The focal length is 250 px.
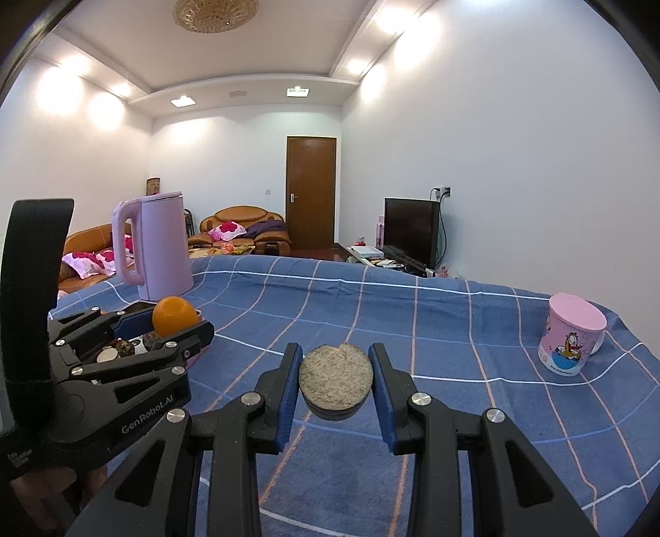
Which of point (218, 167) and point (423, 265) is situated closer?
point (423, 265)

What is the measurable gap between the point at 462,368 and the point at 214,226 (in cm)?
395.6

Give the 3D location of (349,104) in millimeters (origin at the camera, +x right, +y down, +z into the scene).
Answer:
(271, -2972, 3433)

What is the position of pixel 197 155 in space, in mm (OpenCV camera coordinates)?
(-2360, -2233, 3546)

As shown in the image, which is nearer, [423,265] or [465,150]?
[465,150]

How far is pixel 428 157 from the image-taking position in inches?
65.88

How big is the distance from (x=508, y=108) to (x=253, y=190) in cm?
395.3

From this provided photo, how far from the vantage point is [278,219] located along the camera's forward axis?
3864 mm

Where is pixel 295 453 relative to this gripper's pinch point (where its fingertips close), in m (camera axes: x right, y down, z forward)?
(-0.031, 0.097, 0.038)

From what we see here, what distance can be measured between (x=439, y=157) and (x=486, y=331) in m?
1.639

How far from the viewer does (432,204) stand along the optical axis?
1.478 metres

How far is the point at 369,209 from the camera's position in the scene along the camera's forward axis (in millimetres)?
2996

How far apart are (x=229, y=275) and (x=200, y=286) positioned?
0.272 feet

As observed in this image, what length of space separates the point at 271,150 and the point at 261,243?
190.0cm

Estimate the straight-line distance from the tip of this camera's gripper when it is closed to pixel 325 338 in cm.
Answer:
21.2

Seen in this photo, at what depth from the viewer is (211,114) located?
132.59 inches

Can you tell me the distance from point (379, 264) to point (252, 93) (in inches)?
140.24

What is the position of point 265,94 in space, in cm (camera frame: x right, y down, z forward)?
(-110.9, -310.3, 318.3)

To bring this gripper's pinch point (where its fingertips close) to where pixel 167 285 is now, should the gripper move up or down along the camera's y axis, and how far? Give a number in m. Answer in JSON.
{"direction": "up", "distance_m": 0.034}

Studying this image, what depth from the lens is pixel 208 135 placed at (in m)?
3.491

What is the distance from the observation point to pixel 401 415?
2.74 inches

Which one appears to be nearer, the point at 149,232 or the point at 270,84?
the point at 149,232

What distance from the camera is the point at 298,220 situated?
4.339 m

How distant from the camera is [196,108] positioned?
3.253 metres

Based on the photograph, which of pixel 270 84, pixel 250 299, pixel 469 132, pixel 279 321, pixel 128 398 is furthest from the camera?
pixel 270 84

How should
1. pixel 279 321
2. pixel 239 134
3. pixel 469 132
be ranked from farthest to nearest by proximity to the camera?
1. pixel 239 134
2. pixel 469 132
3. pixel 279 321

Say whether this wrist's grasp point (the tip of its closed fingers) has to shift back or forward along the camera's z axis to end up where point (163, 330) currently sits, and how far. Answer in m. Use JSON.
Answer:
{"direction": "forward", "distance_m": 0.021}
